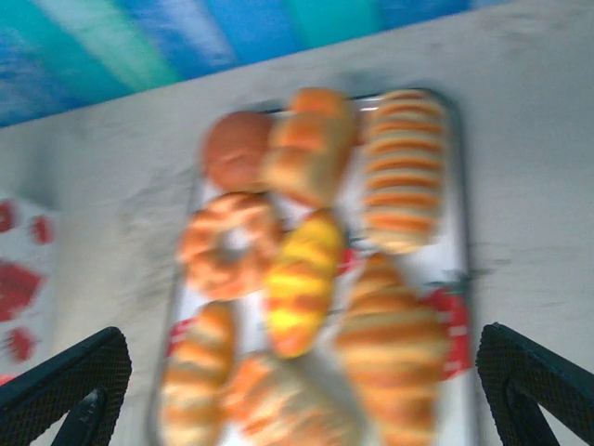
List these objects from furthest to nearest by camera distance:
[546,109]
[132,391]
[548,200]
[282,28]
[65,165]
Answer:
1. [65,165]
2. [282,28]
3. [132,391]
4. [546,109]
5. [548,200]

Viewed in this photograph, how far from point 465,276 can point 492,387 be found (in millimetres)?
206

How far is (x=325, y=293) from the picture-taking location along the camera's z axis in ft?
0.97

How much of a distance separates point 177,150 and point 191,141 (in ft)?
0.07

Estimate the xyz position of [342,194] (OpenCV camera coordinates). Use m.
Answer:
(0.043, -0.025, 0.348)

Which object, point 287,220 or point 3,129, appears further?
point 3,129

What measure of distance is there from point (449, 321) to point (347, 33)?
0.34 metres

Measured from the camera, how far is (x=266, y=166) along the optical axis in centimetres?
30.4

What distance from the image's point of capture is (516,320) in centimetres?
26.3

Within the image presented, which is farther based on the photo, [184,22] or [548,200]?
[184,22]

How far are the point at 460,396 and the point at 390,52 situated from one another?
335 mm

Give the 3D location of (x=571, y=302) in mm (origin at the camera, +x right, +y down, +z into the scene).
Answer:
(195, 58, 255)

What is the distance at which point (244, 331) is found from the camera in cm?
33.5

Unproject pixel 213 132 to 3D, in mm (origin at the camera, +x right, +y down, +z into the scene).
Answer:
(-87, -91, 375)

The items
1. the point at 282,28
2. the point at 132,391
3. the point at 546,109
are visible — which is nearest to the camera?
the point at 546,109

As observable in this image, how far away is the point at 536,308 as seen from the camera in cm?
26.1

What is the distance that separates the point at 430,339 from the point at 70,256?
44.1cm

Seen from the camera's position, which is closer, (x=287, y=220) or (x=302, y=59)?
(x=287, y=220)

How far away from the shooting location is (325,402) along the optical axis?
0.26 metres

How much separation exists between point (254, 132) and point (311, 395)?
0.780 ft

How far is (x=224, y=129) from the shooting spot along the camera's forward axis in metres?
0.37

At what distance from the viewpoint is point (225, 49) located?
468 millimetres

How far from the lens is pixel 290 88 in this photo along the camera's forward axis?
1.396ft
